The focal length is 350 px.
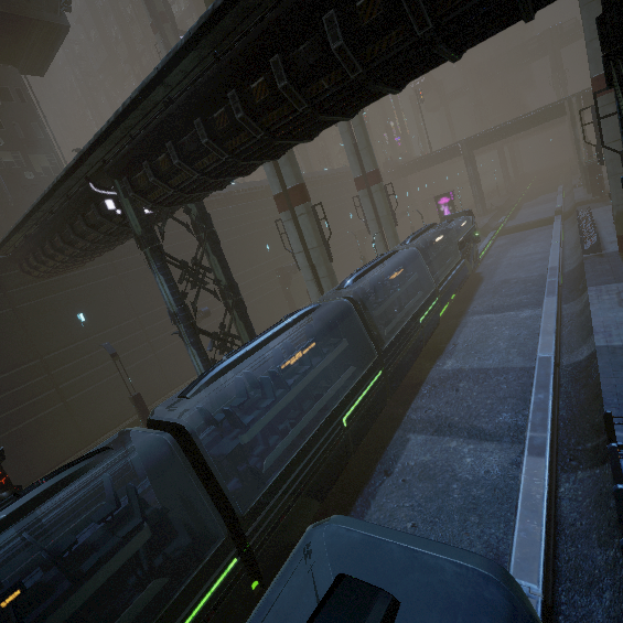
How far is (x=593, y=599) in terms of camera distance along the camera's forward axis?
716 cm

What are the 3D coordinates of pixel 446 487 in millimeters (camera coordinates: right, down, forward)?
(4211, 5501, 11227)

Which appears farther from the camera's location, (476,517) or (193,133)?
(476,517)

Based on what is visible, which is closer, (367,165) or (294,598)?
(294,598)

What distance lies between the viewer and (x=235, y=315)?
15.5 meters

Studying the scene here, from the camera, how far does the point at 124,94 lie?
67.6m

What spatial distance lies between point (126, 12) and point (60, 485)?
78.4 m

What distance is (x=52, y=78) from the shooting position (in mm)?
75096

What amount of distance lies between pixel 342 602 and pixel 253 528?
6.72 meters

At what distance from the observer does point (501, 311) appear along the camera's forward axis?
72.7 ft

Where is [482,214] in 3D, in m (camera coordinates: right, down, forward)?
(27.15, -15.48, 55.49)

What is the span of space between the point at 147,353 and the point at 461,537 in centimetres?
2207

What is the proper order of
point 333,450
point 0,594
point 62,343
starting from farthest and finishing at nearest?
point 62,343 → point 333,450 → point 0,594

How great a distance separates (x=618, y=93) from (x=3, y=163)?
37.8 metres

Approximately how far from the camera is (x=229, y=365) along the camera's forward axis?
32.9 ft

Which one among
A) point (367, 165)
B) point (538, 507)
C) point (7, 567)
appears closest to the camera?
point (538, 507)

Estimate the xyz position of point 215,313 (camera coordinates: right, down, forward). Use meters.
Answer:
(-8.10, 0.14, 29.83)

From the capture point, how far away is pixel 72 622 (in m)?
7.88

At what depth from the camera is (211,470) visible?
26.9ft

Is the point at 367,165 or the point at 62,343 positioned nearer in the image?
the point at 62,343

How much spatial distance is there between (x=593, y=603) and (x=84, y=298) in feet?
84.8

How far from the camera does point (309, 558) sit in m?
10.6

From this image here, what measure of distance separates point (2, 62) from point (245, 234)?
21.1 metres
